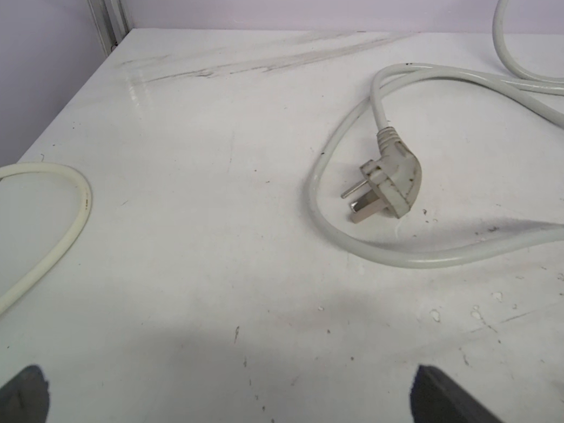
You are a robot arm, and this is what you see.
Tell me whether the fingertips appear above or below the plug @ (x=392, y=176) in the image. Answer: below
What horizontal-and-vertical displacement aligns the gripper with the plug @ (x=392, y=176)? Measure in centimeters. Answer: right 8.8 / up 0.1
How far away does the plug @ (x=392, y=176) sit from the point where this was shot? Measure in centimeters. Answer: 19.8
